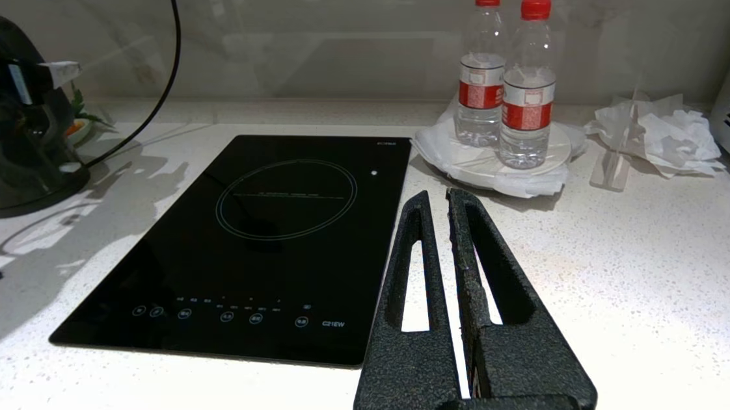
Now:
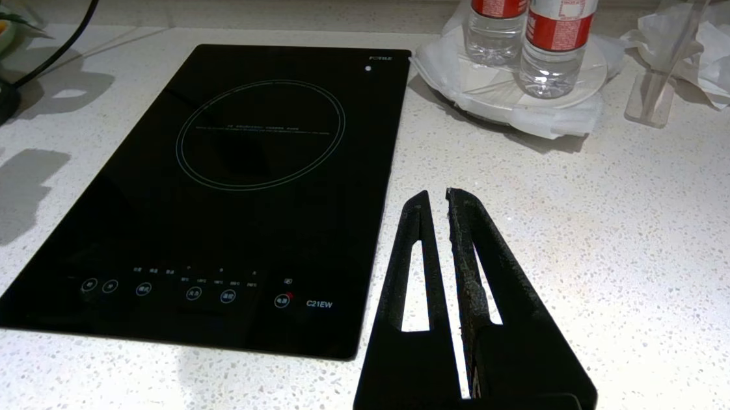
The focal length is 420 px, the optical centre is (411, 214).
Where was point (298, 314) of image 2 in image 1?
[315, 331]
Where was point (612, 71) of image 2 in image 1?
[576, 149]
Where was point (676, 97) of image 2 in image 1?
[632, 170]
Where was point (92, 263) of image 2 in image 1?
[141, 295]
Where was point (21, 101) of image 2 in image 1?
[90, 177]
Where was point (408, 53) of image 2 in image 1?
[409, 139]
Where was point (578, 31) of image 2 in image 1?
[540, 115]
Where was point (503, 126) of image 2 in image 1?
[488, 191]
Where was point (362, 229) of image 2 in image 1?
[370, 268]
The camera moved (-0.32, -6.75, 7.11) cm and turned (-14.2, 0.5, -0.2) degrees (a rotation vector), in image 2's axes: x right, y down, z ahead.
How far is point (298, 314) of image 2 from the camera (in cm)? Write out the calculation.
In image 1: (315, 331)
Lens distortion: small
With the camera's turn undone = (315, 331) rotated by (14.2, -0.5, 0.2) degrees = (314, 224)
Parallax in y = 224 − 314 = -90 px
Pixels from centre = 224 − 214 = 10 px
Depth = (focal length × move down − pixels from centre × move ahead) ÷ parallax = (420 × (-6.75) − 10 × 7.11) ÷ (-90) = (-2835 − 71.1) ÷ (-90) = -2906.1 ÷ (-90) = 32.3 cm
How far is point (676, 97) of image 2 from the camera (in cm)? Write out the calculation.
In image 1: (632, 170)
Lens distortion: small
With the camera's turn undone = (632, 170) rotated by (14.2, -0.5, 0.2) degrees = (641, 61)
Parallax in y = 61 − 97 = -36 px
Pixels from centre = 61 − 214 = -153 px
Depth = (focal length × move down − pixels from centre × move ahead) ÷ parallax = (420 × (-6.75) − (-153) × 7.11) ÷ (-36) = (-2835 − (-1087.83)) ÷ (-36) = -1747.17 ÷ (-36) = 48.5 cm
